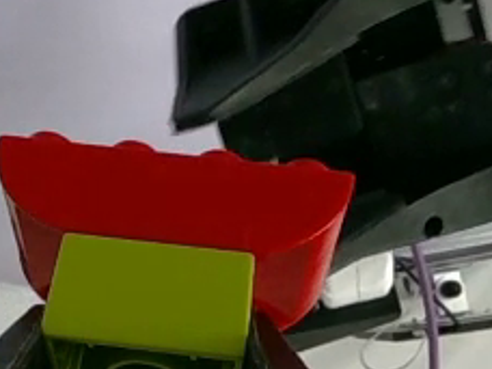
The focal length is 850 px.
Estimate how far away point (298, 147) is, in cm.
30.5
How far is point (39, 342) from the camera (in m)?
0.127
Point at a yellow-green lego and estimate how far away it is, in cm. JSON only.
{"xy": [147, 320], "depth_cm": 12.7}
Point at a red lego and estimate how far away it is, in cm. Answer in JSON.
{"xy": [219, 201], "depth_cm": 14.2}
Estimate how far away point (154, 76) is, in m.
0.875
